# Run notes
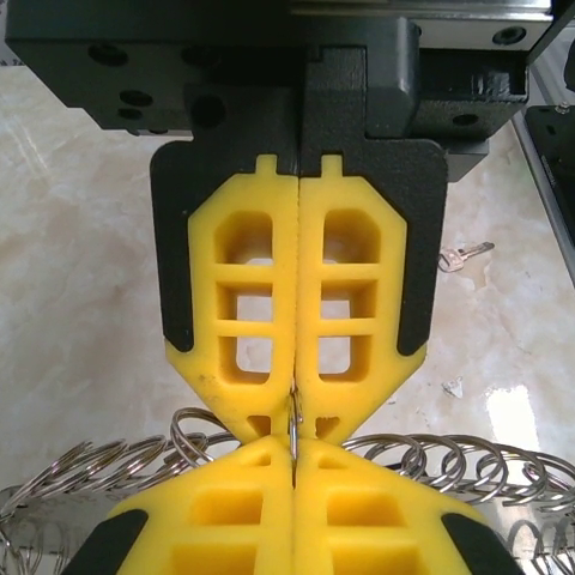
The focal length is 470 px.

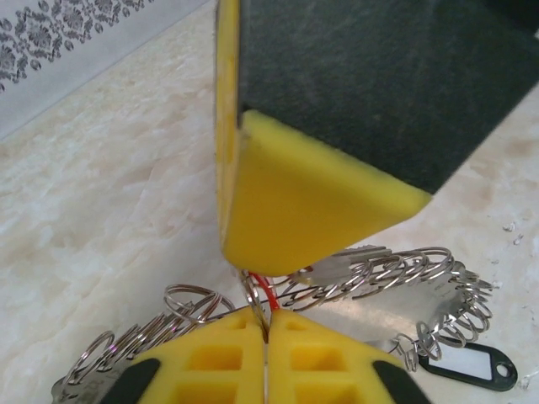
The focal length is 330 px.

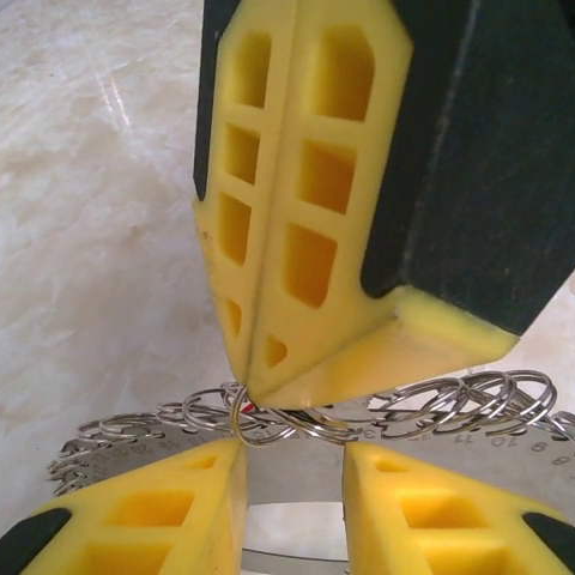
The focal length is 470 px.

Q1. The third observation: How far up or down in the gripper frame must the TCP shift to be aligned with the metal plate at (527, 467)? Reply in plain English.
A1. Offset is 2.6 cm down.

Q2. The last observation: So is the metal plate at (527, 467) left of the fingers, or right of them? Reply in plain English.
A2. Looks like right.

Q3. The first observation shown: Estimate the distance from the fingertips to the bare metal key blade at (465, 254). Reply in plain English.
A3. I'd put it at 33.0 cm.

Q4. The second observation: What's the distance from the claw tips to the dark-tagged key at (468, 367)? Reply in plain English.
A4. About 14.5 cm from the dark-tagged key at (468, 367).

